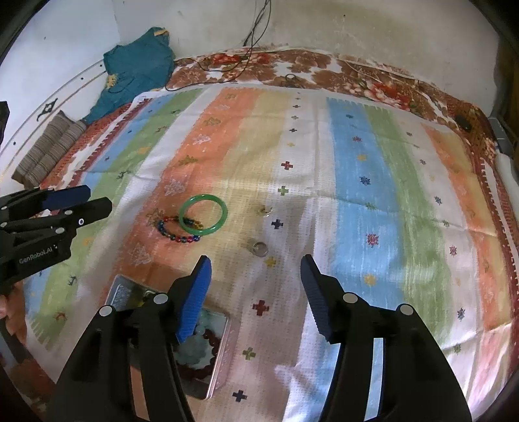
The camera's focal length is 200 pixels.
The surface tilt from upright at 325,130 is 90°.
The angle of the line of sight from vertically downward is 33°.
